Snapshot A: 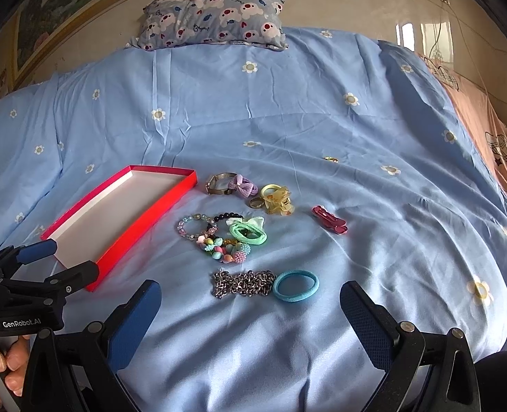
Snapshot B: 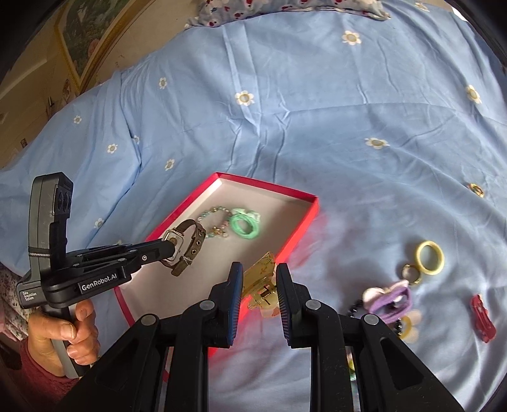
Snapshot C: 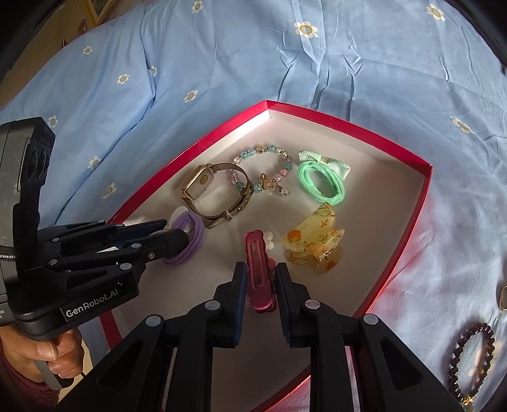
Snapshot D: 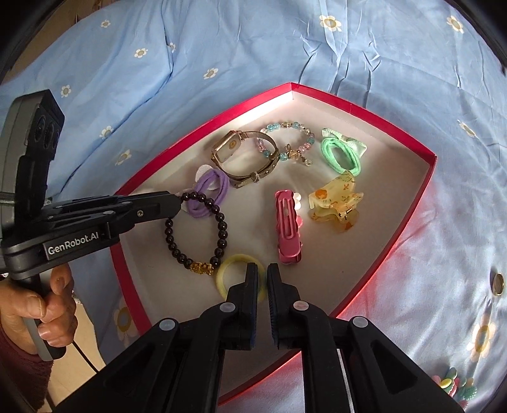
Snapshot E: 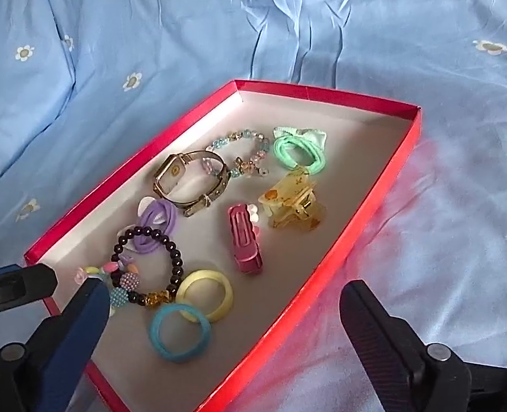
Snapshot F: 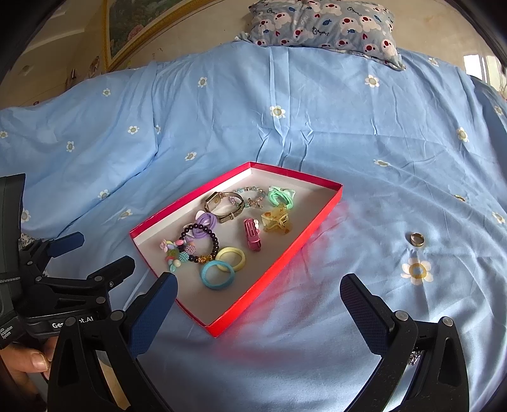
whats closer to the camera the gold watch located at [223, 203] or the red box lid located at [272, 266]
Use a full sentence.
Between the gold watch located at [223, 203] and the red box lid located at [272, 266], the one closer to the camera is the red box lid.
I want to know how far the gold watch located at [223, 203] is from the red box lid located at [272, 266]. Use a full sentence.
Measured point to point, the gold watch located at [223, 203] and the red box lid located at [272, 266] are 19.0 cm apart.
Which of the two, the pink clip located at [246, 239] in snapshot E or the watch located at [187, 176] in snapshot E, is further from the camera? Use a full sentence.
Of the pink clip located at [246, 239] in snapshot E and the watch located at [187, 176] in snapshot E, the camera is farther from the watch.
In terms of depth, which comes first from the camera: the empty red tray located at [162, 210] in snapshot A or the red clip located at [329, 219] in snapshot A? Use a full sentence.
Of the empty red tray located at [162, 210] in snapshot A and the red clip located at [329, 219] in snapshot A, nearest the camera position is the red clip.
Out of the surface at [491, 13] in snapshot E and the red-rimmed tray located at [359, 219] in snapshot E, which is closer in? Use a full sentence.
Depth-wise, of the surface at [491, 13] in snapshot E and the red-rimmed tray located at [359, 219] in snapshot E, the nearer is the red-rimmed tray located at [359, 219] in snapshot E.
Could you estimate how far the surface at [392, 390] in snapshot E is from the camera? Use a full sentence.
Looking through the camera, the surface at [392, 390] in snapshot E is about 7.2 cm away.
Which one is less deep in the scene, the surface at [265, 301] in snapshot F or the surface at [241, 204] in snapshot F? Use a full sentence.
Comparing the surface at [265, 301] in snapshot F with the surface at [241, 204] in snapshot F, the nearer to the camera is the surface at [265, 301] in snapshot F.
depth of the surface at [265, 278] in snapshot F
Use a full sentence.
The image puts the surface at [265, 278] in snapshot F at a depth of 17.9 cm.
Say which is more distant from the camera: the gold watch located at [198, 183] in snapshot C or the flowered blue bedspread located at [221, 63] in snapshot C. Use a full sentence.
Of the gold watch located at [198, 183] in snapshot C and the flowered blue bedspread located at [221, 63] in snapshot C, the more remote from the camera is the flowered blue bedspread.
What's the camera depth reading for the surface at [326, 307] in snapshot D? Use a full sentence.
The distance from the camera to the surface at [326, 307] in snapshot D is 11.0 cm.
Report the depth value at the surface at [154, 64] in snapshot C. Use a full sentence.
The camera is separated from the surface at [154, 64] in snapshot C by 45.1 cm.
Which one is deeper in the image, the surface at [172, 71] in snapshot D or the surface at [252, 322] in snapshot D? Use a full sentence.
Of the surface at [252, 322] in snapshot D and the surface at [172, 71] in snapshot D, the more distant from the viewpoint is the surface at [172, 71] in snapshot D.
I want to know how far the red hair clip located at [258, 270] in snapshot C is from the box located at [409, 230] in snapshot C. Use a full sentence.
Measured in 3D, the distance from the red hair clip located at [258, 270] in snapshot C to the box located at [409, 230] in snapshot C is 10.1 cm.
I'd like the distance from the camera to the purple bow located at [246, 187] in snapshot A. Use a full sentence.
The camera is separated from the purple bow located at [246, 187] in snapshot A by 33.3 cm.
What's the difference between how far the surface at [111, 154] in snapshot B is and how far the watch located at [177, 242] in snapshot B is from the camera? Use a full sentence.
The front-to-back separation from the watch located at [177, 242] in snapshot B back to the surface at [111, 154] in snapshot B is 42.0 cm.
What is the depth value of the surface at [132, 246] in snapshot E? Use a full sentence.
The camera depth at the surface at [132, 246] in snapshot E is 25.1 cm.
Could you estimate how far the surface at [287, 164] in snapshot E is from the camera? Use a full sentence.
The estimated depth of the surface at [287, 164] in snapshot E from the camera is 26.4 cm.
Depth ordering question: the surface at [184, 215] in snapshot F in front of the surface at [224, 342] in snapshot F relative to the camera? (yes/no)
no
